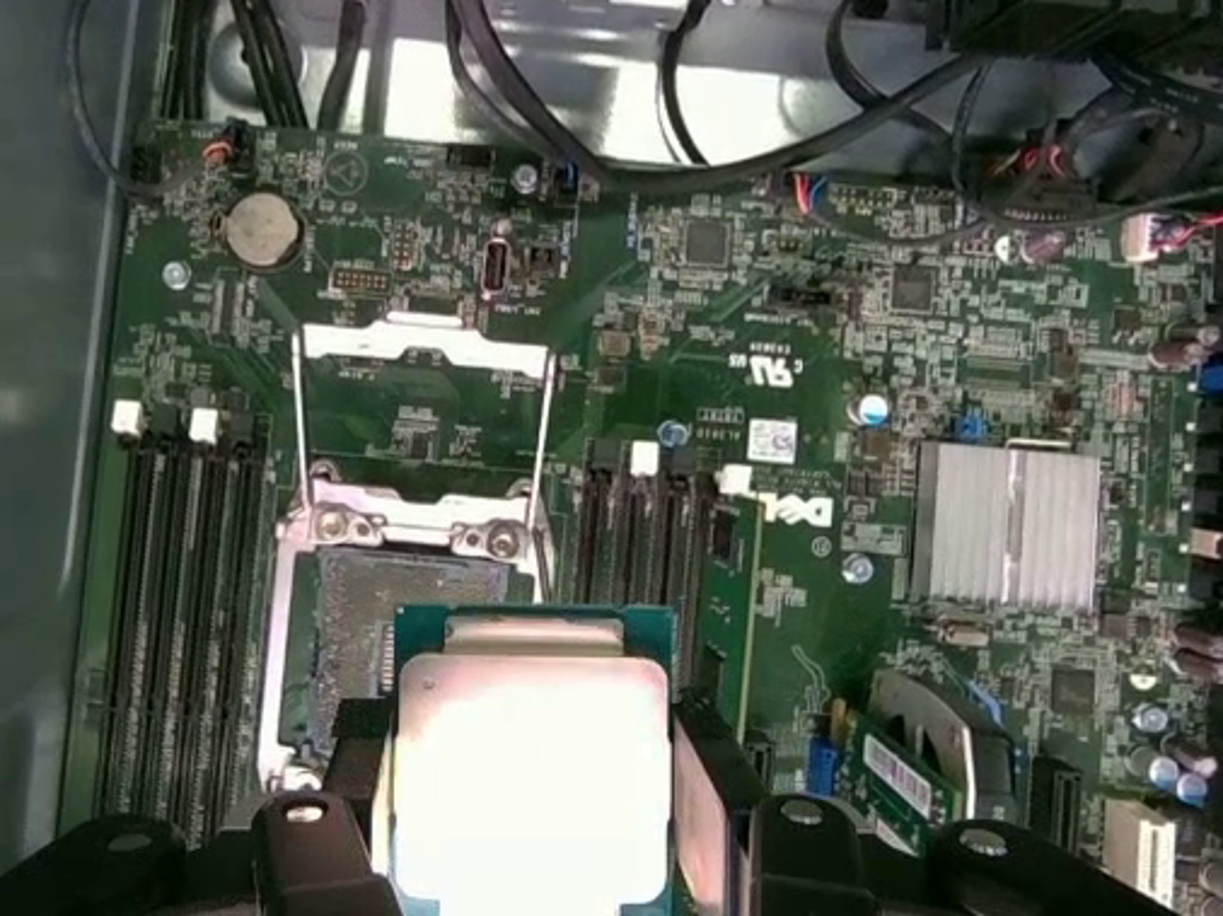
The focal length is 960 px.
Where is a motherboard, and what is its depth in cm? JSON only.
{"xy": [419, 373], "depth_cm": 26.5}
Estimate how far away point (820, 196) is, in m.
0.259
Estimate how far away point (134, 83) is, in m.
0.267
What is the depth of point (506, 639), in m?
0.152
